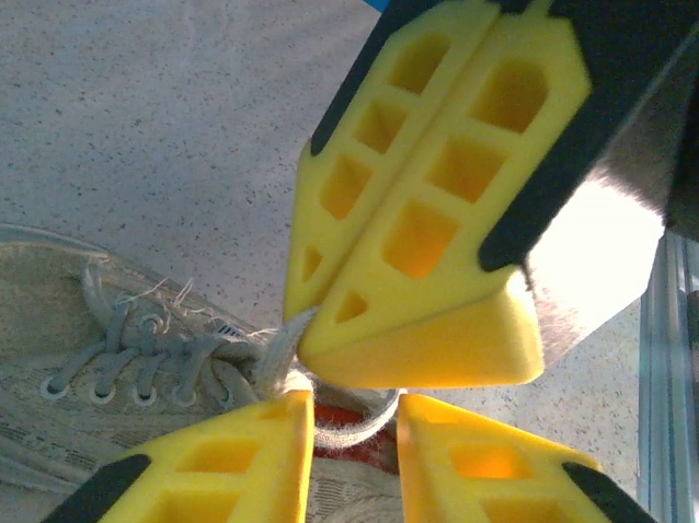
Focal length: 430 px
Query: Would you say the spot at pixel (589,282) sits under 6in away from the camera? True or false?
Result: True
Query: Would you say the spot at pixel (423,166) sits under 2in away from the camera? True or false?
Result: False
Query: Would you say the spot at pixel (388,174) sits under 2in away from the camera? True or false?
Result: False
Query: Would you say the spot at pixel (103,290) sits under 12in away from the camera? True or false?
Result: True
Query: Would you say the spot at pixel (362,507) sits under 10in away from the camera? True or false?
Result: True
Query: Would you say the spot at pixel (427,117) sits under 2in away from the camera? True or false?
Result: False
